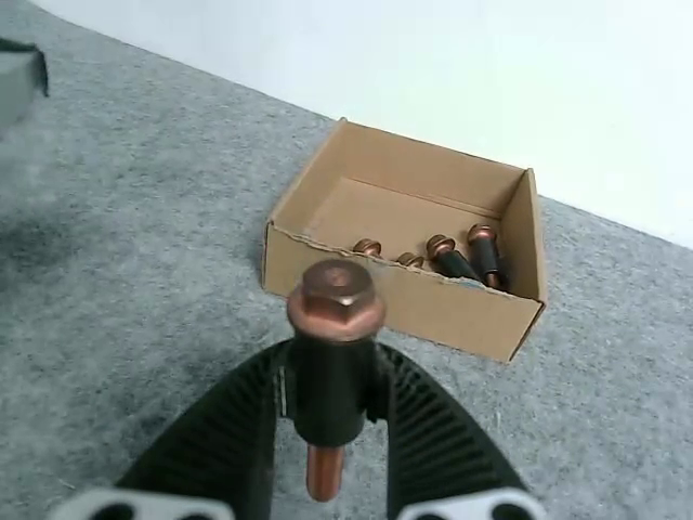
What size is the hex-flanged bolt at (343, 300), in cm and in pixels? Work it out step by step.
Real size ≈ 1.9 cm
Edges: (288, 300), (380, 300)
Size in pixels = 380 - 288 = 92 px
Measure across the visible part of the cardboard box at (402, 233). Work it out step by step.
Real size ≈ 15.1 cm
Edges: (280, 201), (544, 272)
Size in pixels = sqrt((544 - 280)^2 + (272 - 201)^2) = 273 px
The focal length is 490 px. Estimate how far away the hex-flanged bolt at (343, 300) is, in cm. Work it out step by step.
Depth = focal length * real size / size in pixels = 490 * 1.9 / 92 = 10.1 cm
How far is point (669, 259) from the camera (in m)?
0.399
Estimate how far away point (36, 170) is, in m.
0.341
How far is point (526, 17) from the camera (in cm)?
38.3
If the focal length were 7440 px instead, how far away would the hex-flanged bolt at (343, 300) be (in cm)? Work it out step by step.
Depth = focal length * real size / size in pixels = 7440 * 1.9 / 92 = 153.7 cm
